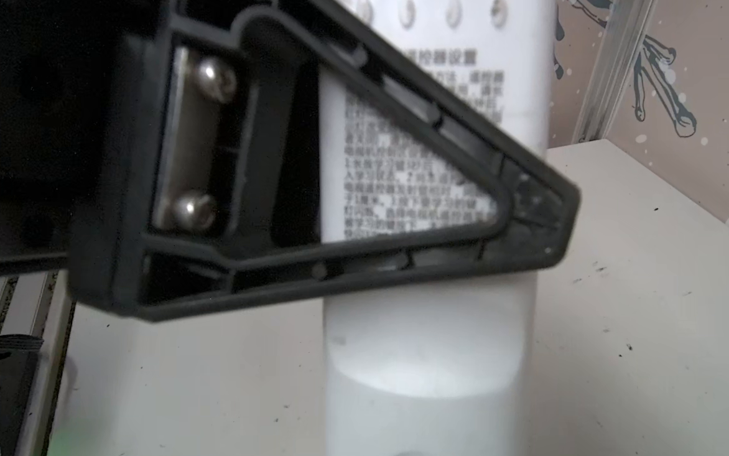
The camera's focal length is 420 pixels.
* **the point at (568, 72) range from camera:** 633 mm.
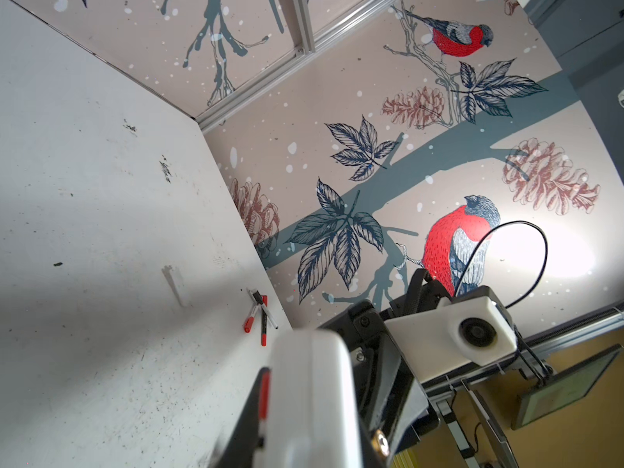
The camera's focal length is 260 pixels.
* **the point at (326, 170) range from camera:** 815 mm.
